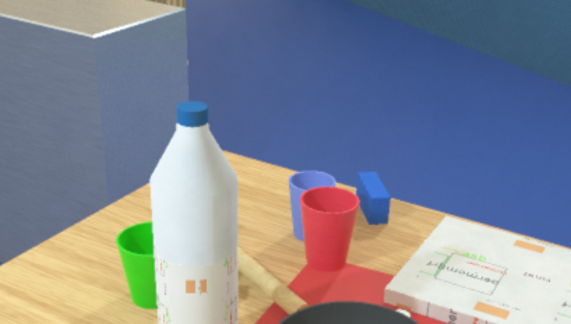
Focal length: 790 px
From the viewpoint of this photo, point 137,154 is 2.000 m away.
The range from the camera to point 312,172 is 1.181 m.
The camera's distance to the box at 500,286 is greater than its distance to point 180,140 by 0.241 m.
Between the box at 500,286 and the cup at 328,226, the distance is 0.242 m.
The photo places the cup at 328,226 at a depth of 1.052 m.
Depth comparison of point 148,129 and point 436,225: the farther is point 148,129.
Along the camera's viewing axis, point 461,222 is 1.185 m out.
